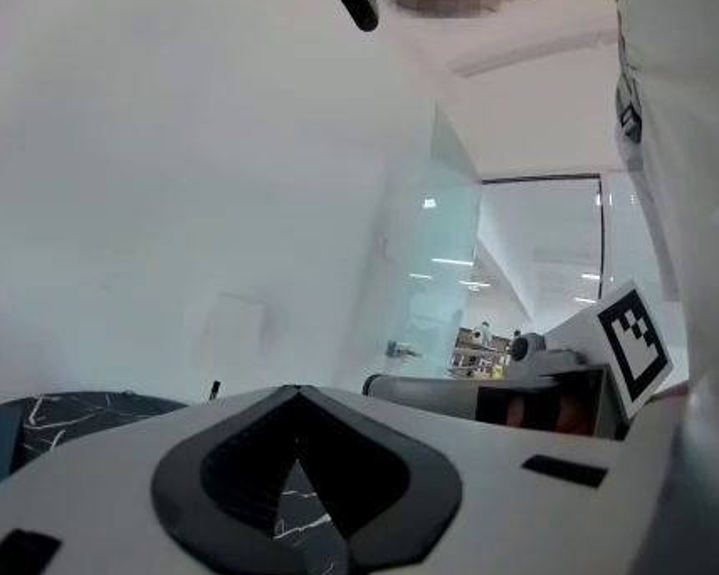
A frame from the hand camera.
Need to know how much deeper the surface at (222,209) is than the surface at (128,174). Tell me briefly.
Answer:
by 8 inches
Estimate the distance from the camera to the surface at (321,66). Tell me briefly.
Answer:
30 inches or so.
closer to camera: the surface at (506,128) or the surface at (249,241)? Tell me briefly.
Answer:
The surface at (249,241) is closer.
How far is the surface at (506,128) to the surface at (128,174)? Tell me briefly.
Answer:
Roughly 93 inches in a straight line.
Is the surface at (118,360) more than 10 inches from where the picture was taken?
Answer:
Yes
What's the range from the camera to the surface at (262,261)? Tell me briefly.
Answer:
29 inches from the camera.
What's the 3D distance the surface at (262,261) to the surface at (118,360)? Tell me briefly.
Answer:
Around 20 inches.
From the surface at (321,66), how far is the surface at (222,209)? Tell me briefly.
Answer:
I get 28 inches.
